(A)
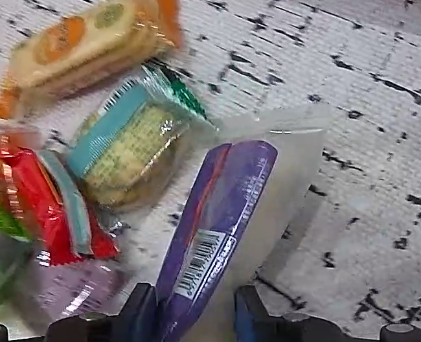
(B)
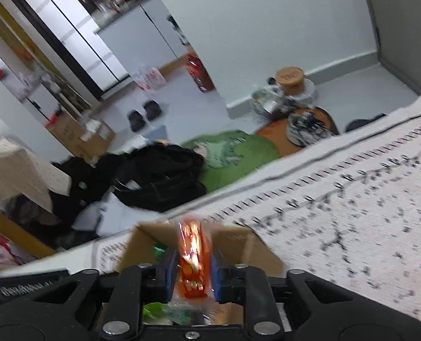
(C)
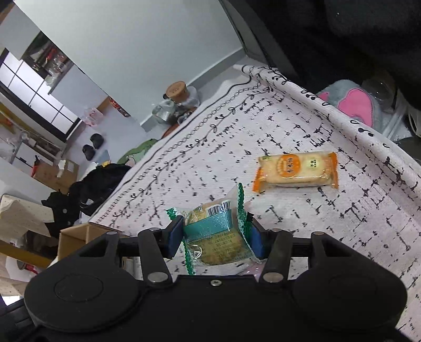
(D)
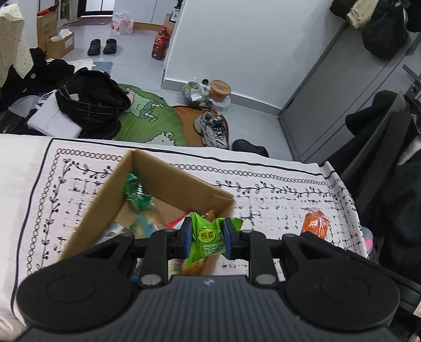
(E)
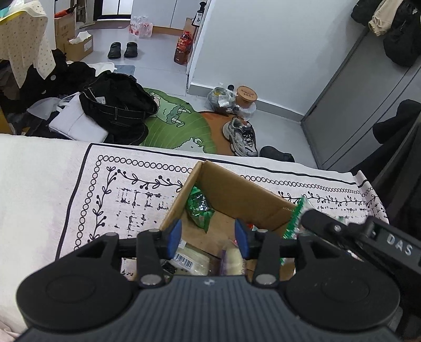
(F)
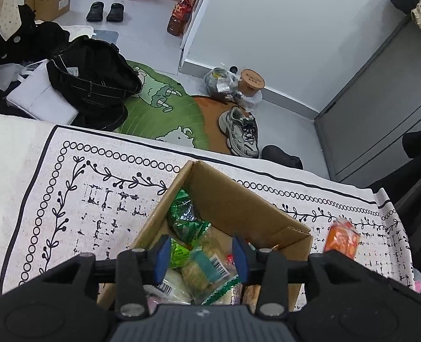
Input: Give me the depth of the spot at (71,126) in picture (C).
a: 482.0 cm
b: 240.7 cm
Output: b
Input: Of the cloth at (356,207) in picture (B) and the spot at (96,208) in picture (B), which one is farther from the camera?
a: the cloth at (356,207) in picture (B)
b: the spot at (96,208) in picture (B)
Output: b
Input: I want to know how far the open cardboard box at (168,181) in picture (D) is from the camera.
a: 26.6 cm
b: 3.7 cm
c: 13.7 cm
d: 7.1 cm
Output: a
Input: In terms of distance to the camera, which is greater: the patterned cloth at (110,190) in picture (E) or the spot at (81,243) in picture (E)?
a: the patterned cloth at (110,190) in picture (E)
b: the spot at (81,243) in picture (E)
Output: a
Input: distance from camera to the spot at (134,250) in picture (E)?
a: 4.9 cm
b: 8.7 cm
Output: b
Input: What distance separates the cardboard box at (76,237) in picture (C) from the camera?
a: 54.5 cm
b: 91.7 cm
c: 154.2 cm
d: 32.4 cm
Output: d
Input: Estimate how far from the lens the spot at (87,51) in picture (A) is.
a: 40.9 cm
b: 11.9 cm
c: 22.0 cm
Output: c
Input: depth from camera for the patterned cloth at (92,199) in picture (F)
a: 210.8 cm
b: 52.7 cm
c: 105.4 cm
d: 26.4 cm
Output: d
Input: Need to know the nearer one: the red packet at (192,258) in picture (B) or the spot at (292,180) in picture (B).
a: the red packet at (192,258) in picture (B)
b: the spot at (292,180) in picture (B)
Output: a
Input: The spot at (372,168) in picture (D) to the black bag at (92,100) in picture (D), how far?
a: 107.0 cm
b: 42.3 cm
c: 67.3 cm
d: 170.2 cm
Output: a
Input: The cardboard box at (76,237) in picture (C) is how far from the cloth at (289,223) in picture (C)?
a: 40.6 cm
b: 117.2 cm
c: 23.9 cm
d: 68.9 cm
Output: a
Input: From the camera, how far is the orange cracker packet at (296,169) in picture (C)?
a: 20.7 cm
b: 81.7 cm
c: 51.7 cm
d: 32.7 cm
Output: a
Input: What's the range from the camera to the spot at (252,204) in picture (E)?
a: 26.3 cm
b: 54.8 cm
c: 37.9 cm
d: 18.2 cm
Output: a
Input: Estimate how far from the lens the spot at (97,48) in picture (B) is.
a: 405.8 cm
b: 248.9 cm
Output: b
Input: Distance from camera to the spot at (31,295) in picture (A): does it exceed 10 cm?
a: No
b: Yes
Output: b
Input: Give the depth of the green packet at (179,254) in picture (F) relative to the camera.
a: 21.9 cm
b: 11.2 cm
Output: a
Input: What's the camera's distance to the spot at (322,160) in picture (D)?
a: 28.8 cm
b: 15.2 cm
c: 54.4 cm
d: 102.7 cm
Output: d
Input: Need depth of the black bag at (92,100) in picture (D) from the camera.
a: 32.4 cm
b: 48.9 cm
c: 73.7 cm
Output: c
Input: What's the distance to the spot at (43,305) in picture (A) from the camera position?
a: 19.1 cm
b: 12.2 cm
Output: a
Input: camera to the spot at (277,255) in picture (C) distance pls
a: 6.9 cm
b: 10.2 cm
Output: a
